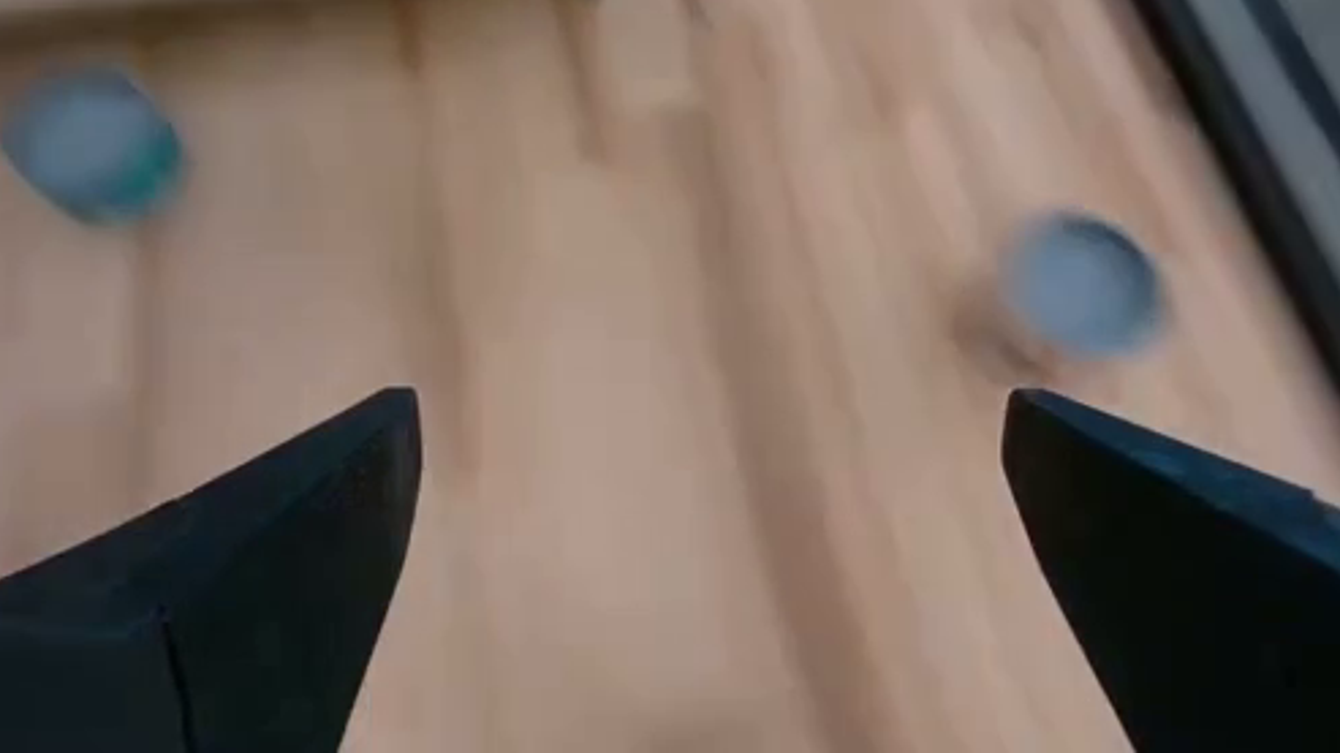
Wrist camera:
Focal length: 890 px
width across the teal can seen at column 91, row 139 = 74 mm
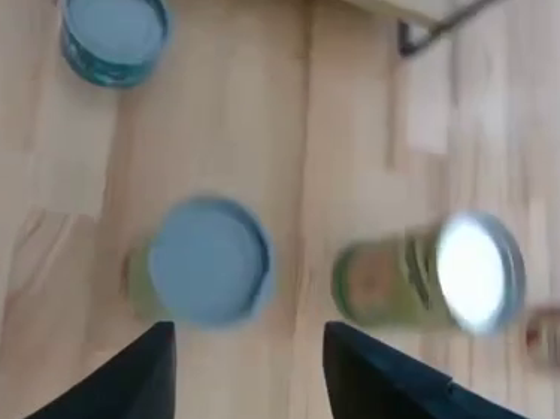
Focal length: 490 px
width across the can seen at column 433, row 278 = 60 mm
